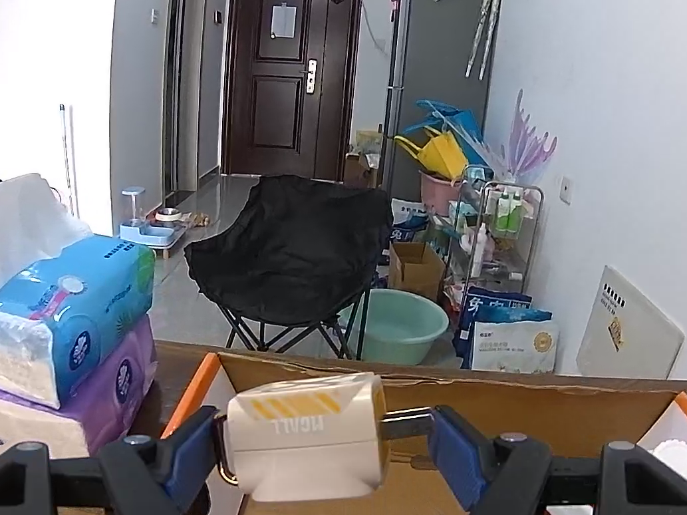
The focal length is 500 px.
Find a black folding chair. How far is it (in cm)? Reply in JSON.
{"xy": [289, 255], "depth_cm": 156.6}
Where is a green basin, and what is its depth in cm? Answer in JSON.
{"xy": [397, 326], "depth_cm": 186.2}
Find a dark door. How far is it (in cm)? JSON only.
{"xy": [287, 62], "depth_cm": 407.8}
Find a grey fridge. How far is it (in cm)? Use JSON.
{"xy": [436, 69], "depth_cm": 254.6}
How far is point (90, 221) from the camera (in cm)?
246.2
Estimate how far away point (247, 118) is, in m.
4.30
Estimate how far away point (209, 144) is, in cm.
405.6
